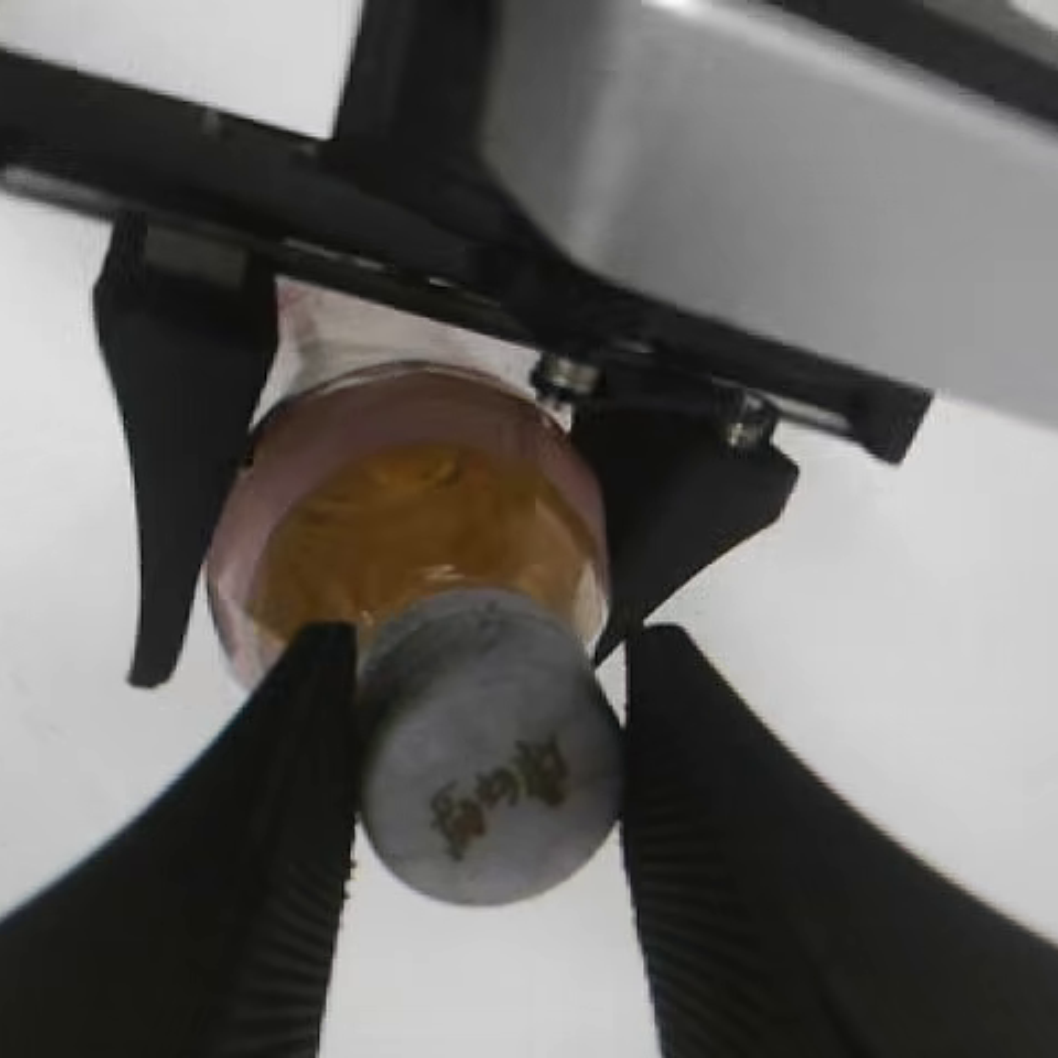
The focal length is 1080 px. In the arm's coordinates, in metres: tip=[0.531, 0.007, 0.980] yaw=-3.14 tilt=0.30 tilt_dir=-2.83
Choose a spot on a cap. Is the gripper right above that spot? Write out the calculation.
Cap: pixel (490, 752)
Where the gripper would land: (495, 715)
Error right in the image ≈ -0.005 m
Error up in the image ≈ 0.003 m
Image right, in the arm's axes = (cos(yaw), sin(yaw)) = (cos(-3.14), sin(-3.14)) = (-1.000, -0.002)
Image up, in the arm's axes = (-sin(yaw), cos(yaw)) = (0.002, -1.000)
Move = error right × image right + error up × image up = -0.005 × (-1.000, -0.002) + 0.003 × (0.002, -1.000) = (0.005, -0.003) m
New position = tip + move = (0.531, 0.007) + (0.005, -0.003) = (0.536, 0.004) m
Length of the move = √(0.005² + (-0.003)²) = 0.006 m
Lined up (within 0.02 m)? 0.006 < 0.02, so yes
